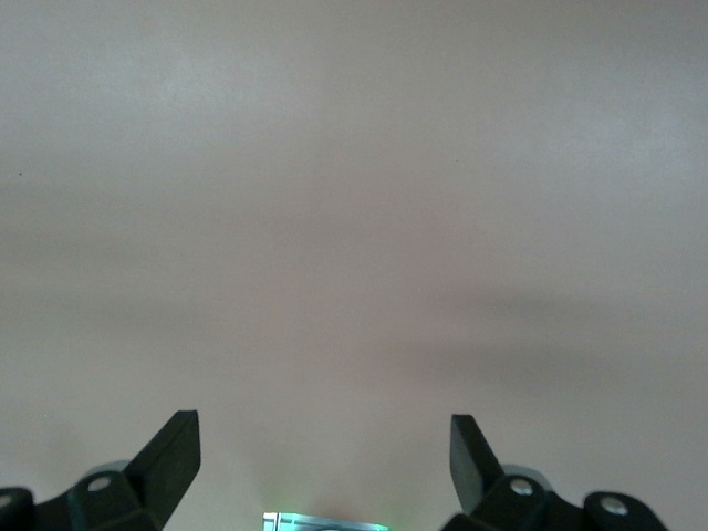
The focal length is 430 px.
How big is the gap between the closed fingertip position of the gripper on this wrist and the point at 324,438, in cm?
49.7

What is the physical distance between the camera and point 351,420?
2.017 feet

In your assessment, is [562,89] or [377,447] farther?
[377,447]

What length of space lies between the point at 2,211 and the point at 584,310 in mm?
789

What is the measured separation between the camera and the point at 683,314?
0.571 metres

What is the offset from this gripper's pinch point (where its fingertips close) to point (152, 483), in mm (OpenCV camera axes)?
(-45, -1, -48)

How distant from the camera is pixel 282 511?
65.0cm

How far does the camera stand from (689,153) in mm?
529

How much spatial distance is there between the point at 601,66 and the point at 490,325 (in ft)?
1.140

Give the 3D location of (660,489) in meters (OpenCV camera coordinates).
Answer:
(0.447, 0.327, 0.624)

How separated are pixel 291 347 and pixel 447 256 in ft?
0.809

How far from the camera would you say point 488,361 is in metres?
0.591

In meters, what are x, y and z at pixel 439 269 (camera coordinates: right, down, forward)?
(0.110, 0.003, 0.566)

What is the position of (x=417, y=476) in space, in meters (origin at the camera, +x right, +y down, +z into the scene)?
(0.090, 0.310, 0.631)

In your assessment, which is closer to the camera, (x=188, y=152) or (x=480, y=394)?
(x=188, y=152)

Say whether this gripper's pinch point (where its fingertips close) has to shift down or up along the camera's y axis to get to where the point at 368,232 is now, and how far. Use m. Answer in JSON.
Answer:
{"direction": "up", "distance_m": 0.104}

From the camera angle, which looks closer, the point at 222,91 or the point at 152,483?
the point at 152,483

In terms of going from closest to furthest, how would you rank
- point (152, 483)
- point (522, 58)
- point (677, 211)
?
point (152, 483)
point (522, 58)
point (677, 211)

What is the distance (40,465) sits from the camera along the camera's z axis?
643 millimetres

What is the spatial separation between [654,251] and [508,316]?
0.206m

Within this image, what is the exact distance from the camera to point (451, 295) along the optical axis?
0.573m

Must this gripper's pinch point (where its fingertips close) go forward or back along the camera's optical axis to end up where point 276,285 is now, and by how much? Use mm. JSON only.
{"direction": "forward", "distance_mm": 413}

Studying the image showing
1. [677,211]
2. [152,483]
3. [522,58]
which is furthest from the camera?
[677,211]

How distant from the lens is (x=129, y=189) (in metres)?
0.555

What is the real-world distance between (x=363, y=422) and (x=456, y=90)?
46.3 cm

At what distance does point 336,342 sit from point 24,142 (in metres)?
0.481

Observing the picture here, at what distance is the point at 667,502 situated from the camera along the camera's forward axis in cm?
62.8
